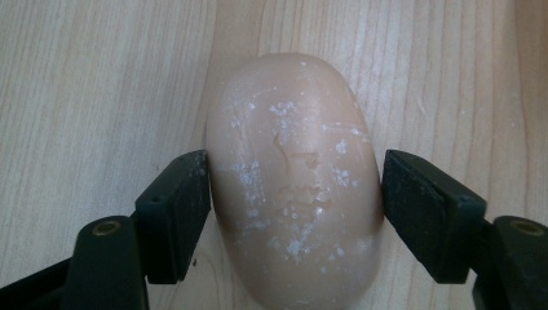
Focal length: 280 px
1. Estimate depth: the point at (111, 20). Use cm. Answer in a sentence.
The z-distance from the camera to the point at (111, 20) is 12.0 cm.
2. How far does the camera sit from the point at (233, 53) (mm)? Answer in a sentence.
Looking through the camera, the point at (233, 53) is about 118 mm away.
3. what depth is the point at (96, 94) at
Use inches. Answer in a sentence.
The point at (96, 94) has a depth from the camera of 4.6 in.
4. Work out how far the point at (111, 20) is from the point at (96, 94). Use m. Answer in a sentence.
The distance of the point at (111, 20) from the point at (96, 94) is about 0.034 m.
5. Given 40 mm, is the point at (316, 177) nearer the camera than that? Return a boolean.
False
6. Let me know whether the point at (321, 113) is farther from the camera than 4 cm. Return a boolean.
True
